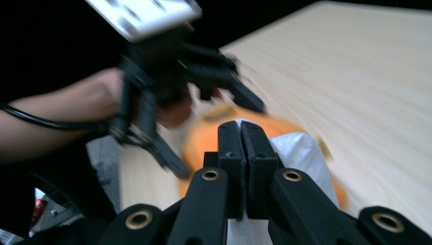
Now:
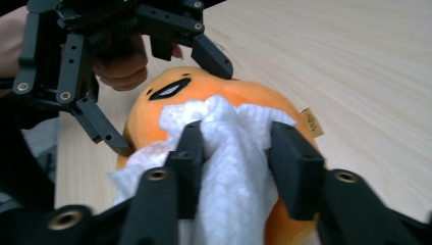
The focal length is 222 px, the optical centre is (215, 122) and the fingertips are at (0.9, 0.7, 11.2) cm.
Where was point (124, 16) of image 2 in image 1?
[180, 74]
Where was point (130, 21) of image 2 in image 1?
[184, 77]
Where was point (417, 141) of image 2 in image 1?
[421, 166]
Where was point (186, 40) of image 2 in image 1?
[225, 85]
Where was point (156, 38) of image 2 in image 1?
[199, 84]
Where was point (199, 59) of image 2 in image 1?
[234, 98]
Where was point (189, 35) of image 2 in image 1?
[227, 82]
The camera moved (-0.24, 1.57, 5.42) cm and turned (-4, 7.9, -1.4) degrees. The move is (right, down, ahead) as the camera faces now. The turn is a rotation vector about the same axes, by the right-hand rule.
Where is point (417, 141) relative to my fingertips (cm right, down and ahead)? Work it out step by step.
In image 1: (421, 166)
Lens distortion: small
Without the rotation = (421, 166) rotated by (4, -7.9, 1.4) degrees = (368, 150)
Shift in x = 368 − 417 = -49 px
Pixels from centre = 368 − 215 = 153 px
Depth = (focal length × move right − pixels from centre × move ahead) / shift = (222 × (-0.24) − 153 × 5.42) / (-49) = (-53.28 − 829.26) / (-49) = -882.54 / (-49) = 18.0 cm
Right of the camera = (x − centre x) × depth / focal length = (417 − 215) × 18.0 / 222 = 16.4 cm
Down from the camera = (y − centre y) × depth / focal length = (141 − 122) × 18.0 / 222 = 1.5 cm
Offset = (right, down, depth) − fingertips = (16.4, 1.5, 18.0) − (0.9, 0.7, 11.2) = (15.5, 0.8, 6.8) cm
Between the fingers? no
